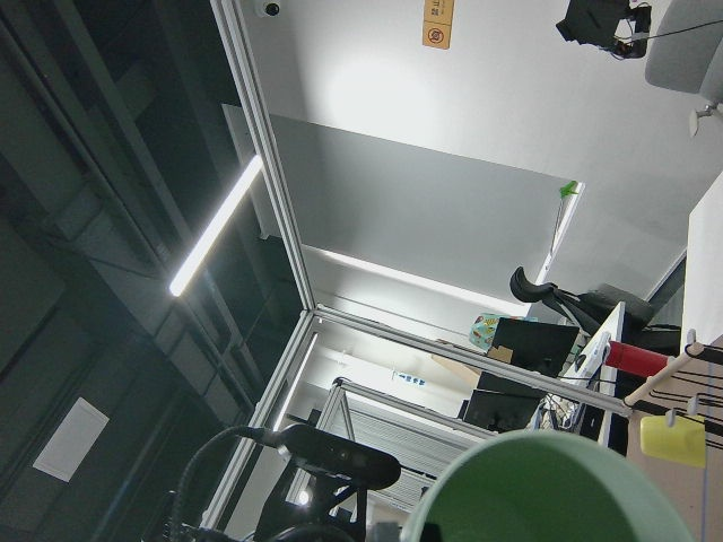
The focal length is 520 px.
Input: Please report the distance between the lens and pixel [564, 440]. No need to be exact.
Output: 17 centimeters
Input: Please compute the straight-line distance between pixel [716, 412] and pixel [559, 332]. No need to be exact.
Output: 121 centimeters
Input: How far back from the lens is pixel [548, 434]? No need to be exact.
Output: 17 centimeters
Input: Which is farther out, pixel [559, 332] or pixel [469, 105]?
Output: pixel [469, 105]
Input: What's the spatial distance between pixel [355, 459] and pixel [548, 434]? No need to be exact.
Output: 22 centimeters
